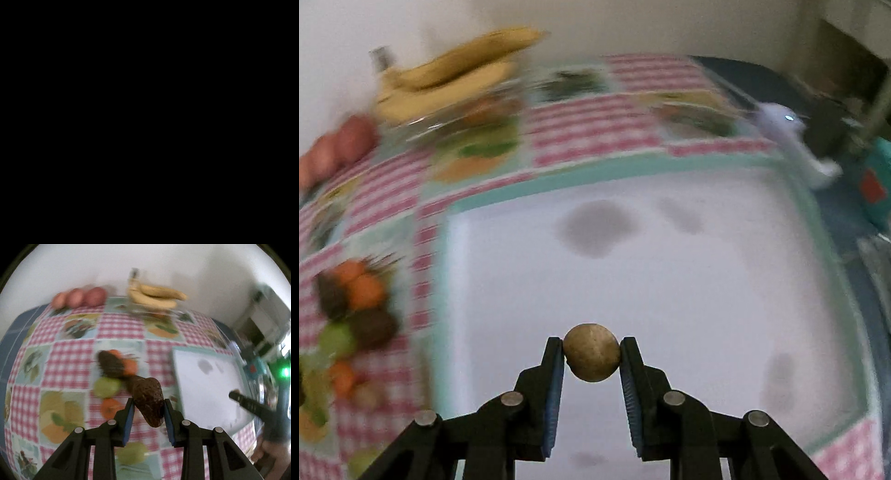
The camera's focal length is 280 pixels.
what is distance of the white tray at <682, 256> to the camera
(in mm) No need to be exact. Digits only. 197
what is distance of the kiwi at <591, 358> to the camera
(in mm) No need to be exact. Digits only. 98
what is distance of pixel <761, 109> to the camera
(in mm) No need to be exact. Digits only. 268
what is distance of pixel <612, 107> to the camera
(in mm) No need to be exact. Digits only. 297
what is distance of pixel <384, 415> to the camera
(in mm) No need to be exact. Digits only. 145
